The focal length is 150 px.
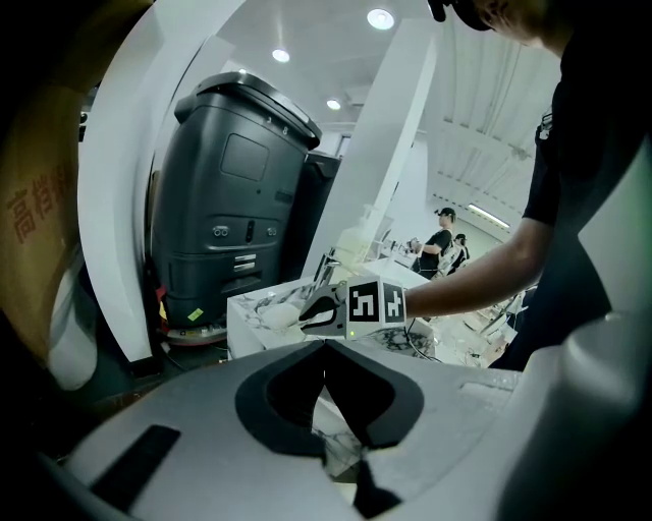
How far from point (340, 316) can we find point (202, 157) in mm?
545

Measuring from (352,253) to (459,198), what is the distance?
5.294 m

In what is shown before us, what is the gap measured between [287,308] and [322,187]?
771 millimetres

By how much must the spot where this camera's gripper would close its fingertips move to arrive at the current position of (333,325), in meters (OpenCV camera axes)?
(0.006, 0.060, 0.148)

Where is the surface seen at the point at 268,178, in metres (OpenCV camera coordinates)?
(-0.213, -0.306, 0.514)

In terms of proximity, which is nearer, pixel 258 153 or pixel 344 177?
pixel 258 153

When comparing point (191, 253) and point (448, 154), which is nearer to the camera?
point (191, 253)

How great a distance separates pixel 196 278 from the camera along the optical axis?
44.5 cm

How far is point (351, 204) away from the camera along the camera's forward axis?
0.678 metres

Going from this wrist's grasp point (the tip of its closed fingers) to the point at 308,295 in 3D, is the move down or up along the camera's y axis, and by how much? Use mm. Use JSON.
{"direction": "down", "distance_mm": 47}

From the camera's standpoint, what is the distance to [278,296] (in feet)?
1.165

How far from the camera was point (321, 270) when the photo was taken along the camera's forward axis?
39.8 centimetres

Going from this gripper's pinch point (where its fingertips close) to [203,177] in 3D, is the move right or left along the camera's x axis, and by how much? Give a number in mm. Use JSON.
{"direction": "left", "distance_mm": 361}

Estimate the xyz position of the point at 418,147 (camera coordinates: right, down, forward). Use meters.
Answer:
(3.325, -4.099, 4.292)

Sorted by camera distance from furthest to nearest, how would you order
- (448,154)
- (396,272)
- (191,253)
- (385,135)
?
(448,154) > (396,272) > (385,135) > (191,253)

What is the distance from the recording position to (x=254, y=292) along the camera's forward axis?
0.316 meters

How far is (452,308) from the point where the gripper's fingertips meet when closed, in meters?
0.198

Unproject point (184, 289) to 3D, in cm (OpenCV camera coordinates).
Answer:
(-50.1, 10.3, 43.1)

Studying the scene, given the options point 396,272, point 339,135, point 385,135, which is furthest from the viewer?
point 339,135

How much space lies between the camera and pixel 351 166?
65.4cm

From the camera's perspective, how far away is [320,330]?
0.267 meters

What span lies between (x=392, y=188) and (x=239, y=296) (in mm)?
803

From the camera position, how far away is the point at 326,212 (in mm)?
757

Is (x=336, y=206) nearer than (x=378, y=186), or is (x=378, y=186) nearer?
(x=378, y=186)

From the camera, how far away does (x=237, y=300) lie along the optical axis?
27.5 centimetres

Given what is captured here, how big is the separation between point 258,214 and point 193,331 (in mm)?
563

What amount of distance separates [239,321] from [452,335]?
3.167 meters
